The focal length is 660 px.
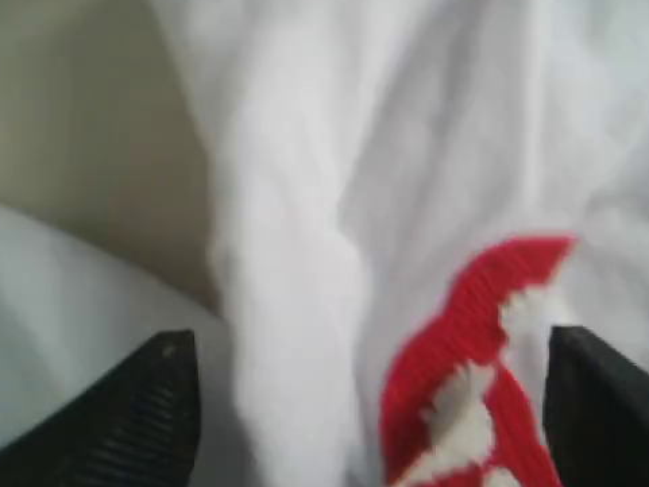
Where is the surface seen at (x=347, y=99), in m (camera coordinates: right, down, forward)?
(0.006, -0.040, 0.183)

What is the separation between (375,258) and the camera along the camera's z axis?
0.590 ft

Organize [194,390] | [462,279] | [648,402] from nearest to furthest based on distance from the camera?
1. [648,402]
2. [194,390]
3. [462,279]

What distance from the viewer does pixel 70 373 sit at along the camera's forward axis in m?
0.18

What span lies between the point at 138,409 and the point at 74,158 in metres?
0.14

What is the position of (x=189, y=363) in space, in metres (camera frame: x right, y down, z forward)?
(-0.023, 0.020, 0.117)

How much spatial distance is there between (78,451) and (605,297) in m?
0.14

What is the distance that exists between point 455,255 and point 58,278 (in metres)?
0.11

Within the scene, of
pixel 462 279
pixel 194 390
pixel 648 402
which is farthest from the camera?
pixel 462 279

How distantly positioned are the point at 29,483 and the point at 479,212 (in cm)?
12.9

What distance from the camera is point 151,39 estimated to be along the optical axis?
0.21m

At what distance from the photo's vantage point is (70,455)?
0.266 feet

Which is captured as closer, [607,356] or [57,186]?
[607,356]

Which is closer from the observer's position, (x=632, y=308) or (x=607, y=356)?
(x=607, y=356)

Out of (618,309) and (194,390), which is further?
(618,309)

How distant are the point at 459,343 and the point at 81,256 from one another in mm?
104

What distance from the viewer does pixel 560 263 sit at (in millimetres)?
178

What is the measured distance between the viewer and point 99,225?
0.21 meters

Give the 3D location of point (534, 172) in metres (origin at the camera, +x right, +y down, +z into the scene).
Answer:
(0.057, -0.019, 0.177)

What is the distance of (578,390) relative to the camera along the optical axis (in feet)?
0.34

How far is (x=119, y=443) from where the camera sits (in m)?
0.09

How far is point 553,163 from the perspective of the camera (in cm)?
17.8

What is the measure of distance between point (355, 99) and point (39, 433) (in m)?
0.12
